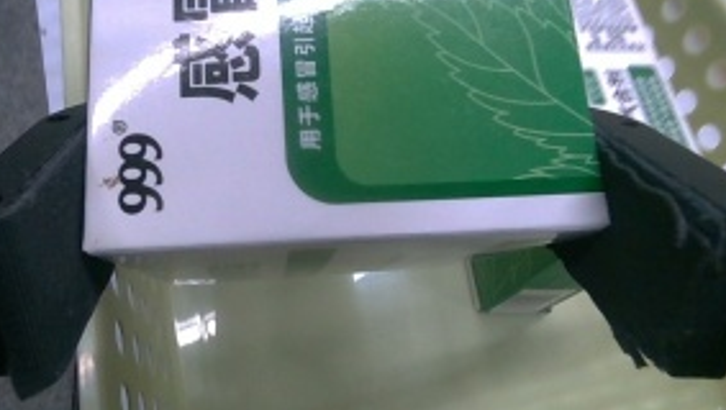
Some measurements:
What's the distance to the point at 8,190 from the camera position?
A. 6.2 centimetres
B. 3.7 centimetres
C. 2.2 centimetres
A
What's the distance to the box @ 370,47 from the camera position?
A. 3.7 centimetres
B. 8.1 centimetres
B
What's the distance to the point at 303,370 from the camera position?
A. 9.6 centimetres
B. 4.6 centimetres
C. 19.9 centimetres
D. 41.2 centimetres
C
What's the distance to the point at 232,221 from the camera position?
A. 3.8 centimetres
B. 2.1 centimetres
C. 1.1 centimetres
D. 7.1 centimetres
D
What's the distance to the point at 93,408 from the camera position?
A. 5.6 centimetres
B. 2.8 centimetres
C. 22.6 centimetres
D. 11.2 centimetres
D
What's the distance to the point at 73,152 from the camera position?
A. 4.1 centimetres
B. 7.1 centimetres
B
